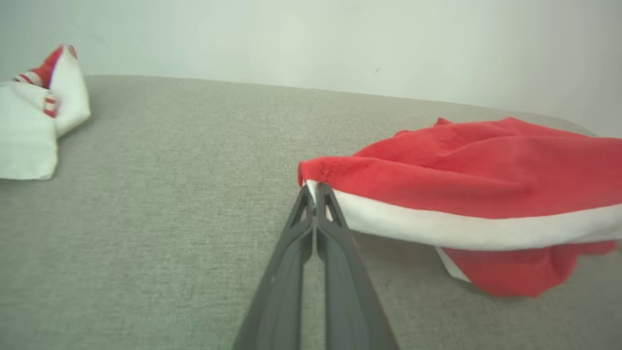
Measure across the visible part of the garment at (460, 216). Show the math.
Physical size ≈ 10.5 cm
Opposite edges: (460, 123), (460, 268)
Apparent size = 268 - 123 = 145 px
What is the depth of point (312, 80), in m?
0.55
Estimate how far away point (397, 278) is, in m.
0.15
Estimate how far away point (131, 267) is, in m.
0.14
